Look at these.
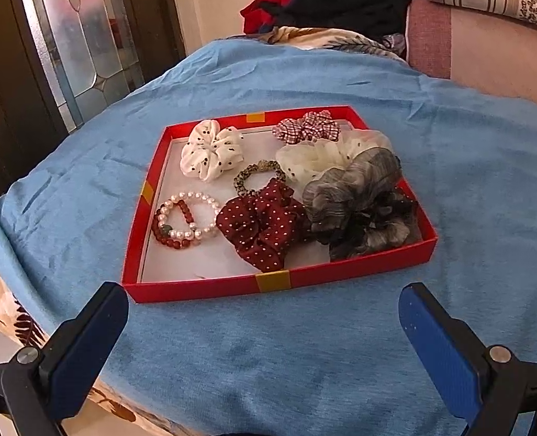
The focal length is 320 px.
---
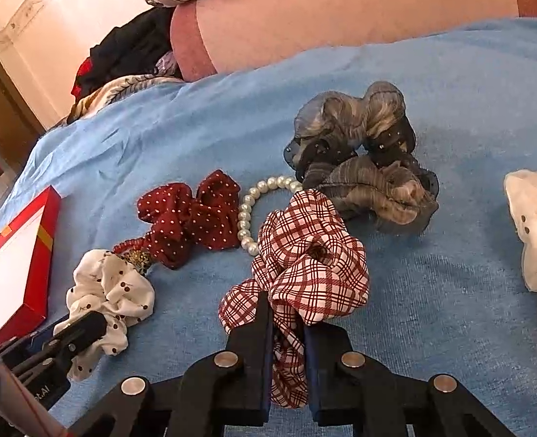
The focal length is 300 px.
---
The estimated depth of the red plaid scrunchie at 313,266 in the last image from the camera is 10.6 cm.
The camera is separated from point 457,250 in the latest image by 15.2 cm.
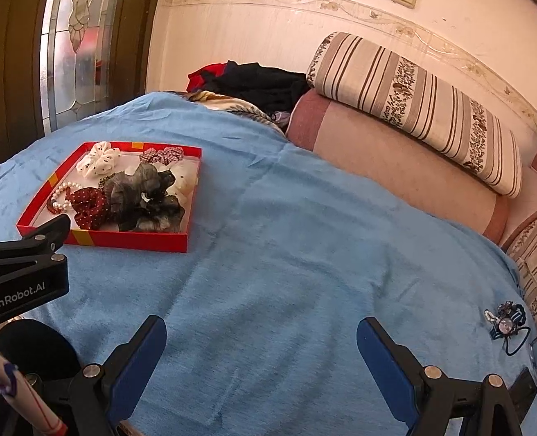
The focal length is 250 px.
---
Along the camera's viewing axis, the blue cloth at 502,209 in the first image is 29.3 cm out.
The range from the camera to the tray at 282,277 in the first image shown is 24.1 cm.
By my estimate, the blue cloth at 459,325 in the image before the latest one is 12.5 cm from the camera.
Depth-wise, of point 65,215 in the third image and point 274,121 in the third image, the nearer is point 65,215 in the third image.
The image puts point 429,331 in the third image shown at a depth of 28.8 cm.
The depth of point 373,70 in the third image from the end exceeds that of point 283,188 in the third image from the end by 28.5 cm.
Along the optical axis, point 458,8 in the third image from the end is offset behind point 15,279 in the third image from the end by 21.9 cm.
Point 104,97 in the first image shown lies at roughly 90.2 cm from the camera.
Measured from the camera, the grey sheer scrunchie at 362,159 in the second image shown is 15.5 cm away.
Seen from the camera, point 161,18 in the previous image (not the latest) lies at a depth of 58.7 cm.
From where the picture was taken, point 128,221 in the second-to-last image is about 28.5 cm away.
